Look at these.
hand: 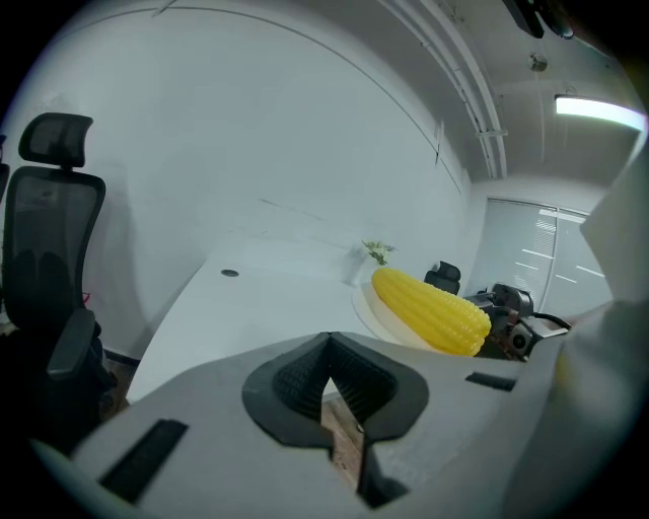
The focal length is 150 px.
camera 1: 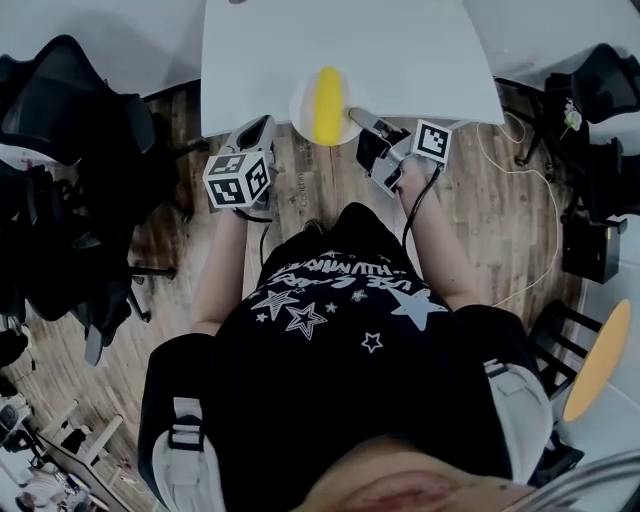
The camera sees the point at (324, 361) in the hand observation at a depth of 94 millimetres.
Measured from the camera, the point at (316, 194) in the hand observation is 757 millimetres away.
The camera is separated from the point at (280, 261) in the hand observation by 755 millimetres.
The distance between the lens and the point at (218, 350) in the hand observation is 217 millimetres.
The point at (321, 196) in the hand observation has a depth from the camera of 771 millimetres.
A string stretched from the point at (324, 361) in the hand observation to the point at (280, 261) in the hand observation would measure 702 millimetres.
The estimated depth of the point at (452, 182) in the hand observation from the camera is 1473 millimetres.
